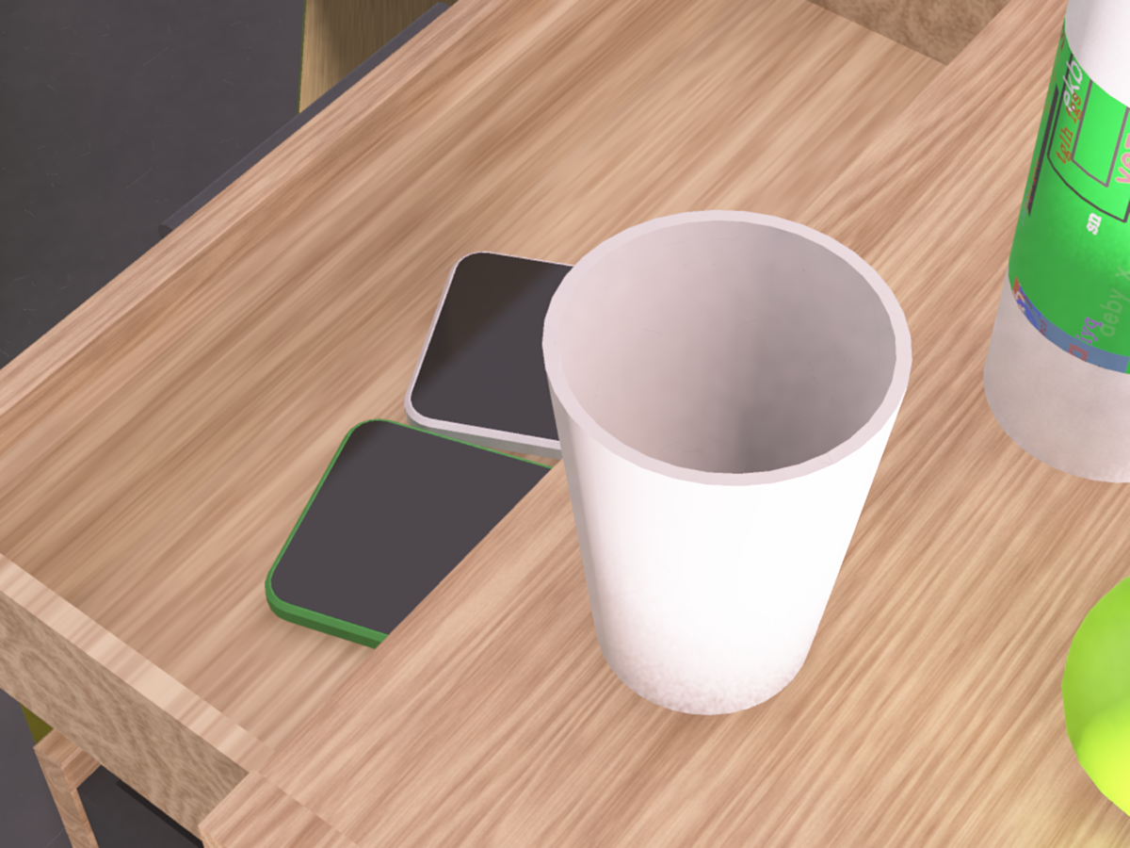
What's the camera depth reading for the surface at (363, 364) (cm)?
66.3 cm
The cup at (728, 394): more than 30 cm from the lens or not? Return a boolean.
True
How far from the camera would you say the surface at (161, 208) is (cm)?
254.2 cm
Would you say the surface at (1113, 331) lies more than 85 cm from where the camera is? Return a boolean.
False
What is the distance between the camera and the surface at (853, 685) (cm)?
47.0 cm
